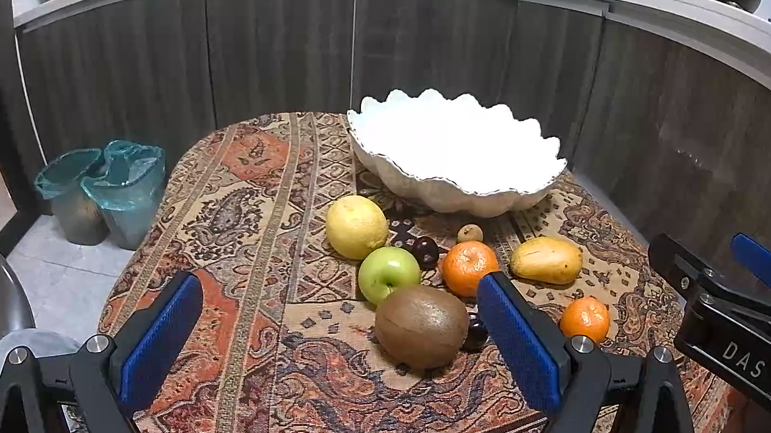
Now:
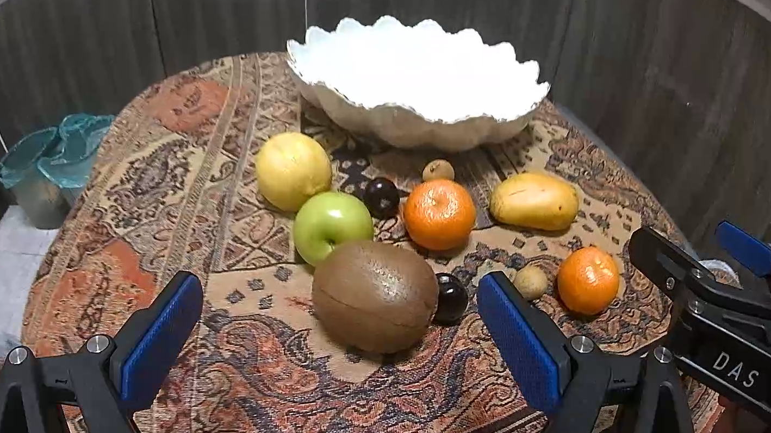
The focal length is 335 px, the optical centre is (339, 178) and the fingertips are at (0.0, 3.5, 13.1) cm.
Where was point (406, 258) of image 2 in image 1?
[448, 298]
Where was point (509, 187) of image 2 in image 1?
[527, 248]
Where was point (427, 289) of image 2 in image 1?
[463, 320]
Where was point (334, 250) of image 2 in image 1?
[393, 291]
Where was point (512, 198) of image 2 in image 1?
[528, 257]
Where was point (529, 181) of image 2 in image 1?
[543, 244]
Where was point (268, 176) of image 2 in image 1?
[340, 231]
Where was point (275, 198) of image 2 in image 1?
[343, 249]
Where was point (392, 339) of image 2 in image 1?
[434, 355]
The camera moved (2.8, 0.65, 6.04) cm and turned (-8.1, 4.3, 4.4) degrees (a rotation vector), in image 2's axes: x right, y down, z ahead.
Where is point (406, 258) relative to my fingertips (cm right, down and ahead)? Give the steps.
Same point in image 1: (448, 298)
Lens distortion: too large to triangulate
Estimated depth ≈ 15.0 cm
Right of the camera ≈ 3.1 cm
Down from the camera ≈ 3.7 cm
From the fingertips = (right, down, depth) − fingertips = (3.1, 3.7, 15.0) − (0.0, 3.5, 13.1) = (3.1, 0.2, 1.9) cm
Between the fingers? no
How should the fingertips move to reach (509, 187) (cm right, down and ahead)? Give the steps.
Same point in image 1: (527, 248)
Lens distortion: too large to triangulate
Estimated depth ≈ 22.8 cm
Right of the camera ≈ 12.7 cm
Down from the camera ≈ 0.7 cm
From the fingertips = (right, down, depth) − fingertips = (12.7, 0.7, 22.8) − (0.0, 3.5, 13.1) = (12.7, -2.8, 9.7) cm
Between the fingers? no
